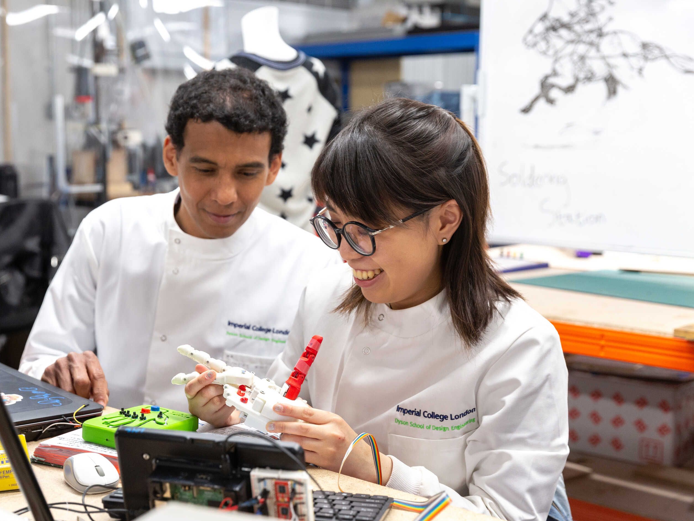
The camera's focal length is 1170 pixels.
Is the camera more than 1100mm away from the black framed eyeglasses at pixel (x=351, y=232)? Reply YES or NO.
YES
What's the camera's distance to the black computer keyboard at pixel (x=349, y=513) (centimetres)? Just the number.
130.4
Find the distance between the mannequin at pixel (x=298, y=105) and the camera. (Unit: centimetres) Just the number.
282.4
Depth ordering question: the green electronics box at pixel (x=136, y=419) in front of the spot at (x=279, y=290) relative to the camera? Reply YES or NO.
YES
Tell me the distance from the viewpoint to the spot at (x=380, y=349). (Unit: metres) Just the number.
1.734
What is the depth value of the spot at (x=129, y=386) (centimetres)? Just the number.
211.3
